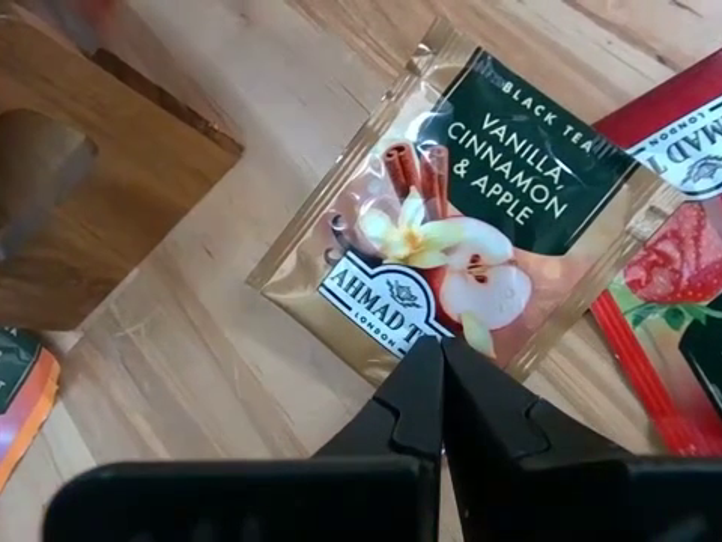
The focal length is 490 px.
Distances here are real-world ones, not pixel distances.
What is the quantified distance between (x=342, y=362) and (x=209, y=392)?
3.9 cm

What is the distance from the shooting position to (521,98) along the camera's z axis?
102 millimetres

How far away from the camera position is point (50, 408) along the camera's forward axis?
15.2 centimetres

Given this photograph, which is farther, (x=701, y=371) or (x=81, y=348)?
(x=81, y=348)

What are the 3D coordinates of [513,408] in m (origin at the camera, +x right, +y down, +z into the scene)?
(0.022, 0.020, 0.069)

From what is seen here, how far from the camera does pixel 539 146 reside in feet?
0.330

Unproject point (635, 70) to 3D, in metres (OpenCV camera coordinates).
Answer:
(0.064, -0.047, 0.108)

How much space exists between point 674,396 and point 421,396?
5.5 cm

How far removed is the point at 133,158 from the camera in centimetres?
12.3

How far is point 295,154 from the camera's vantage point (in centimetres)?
13.7

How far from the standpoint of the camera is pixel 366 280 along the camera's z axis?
11.0 centimetres

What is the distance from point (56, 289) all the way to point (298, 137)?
0.078 m

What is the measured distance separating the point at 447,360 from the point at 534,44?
0.083 metres

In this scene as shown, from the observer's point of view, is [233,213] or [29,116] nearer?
[29,116]

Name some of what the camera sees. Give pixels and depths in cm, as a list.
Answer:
- vanilla-cinnamon-apple sachet (467, 211): 10.4 cm

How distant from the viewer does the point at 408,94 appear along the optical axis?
111 millimetres

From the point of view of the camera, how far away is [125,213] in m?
0.134
